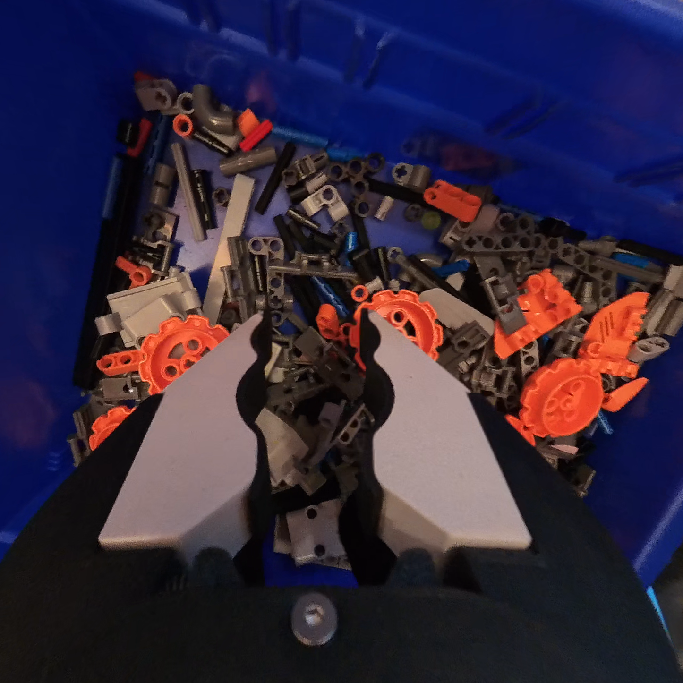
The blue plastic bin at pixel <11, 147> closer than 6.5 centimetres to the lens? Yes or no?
no

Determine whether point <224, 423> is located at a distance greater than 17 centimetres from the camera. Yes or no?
no

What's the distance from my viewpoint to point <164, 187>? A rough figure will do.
approximately 16 centimetres

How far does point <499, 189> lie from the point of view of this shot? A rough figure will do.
approximately 16 centimetres

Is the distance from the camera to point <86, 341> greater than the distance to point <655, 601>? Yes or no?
no

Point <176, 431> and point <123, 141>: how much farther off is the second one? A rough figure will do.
approximately 7 centimetres

